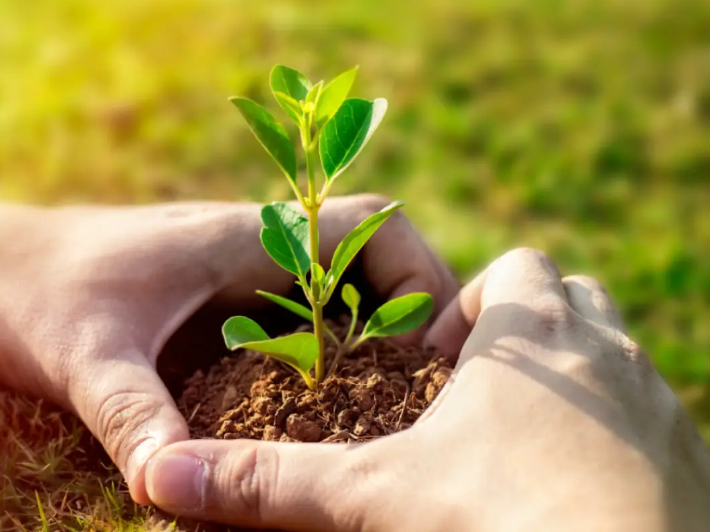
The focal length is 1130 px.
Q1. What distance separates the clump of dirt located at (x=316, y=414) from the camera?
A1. about 488 mm

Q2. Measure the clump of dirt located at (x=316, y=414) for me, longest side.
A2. about 120 mm

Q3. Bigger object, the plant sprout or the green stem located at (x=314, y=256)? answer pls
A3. the plant sprout

